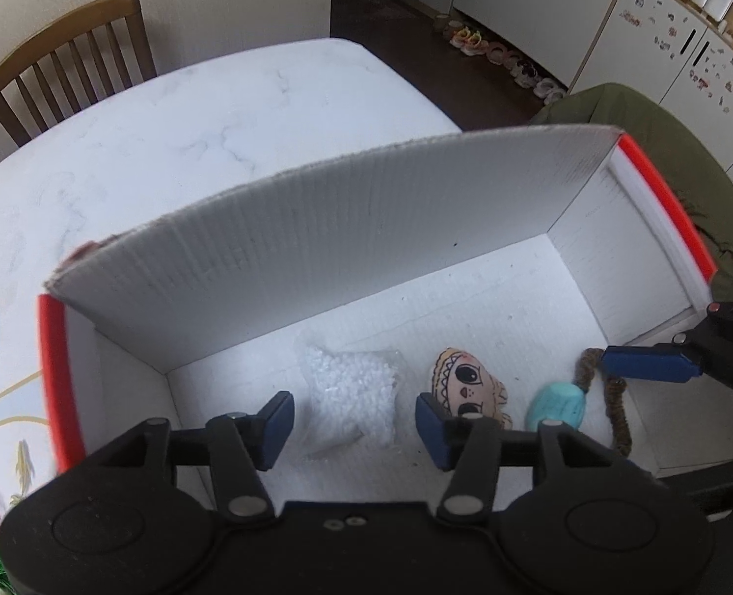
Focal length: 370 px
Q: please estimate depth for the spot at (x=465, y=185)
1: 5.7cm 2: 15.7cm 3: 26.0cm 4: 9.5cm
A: 2
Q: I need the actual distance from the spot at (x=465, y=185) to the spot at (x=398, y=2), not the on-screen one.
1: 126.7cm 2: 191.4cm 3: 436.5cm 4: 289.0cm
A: 4
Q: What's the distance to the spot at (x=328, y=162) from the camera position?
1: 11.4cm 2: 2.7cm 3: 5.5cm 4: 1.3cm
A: 1
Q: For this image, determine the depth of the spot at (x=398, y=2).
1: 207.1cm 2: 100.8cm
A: 1
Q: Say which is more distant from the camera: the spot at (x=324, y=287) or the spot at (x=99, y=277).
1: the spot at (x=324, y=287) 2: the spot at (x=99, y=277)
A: 1
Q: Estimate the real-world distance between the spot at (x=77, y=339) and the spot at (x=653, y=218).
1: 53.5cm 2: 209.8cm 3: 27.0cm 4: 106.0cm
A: 3
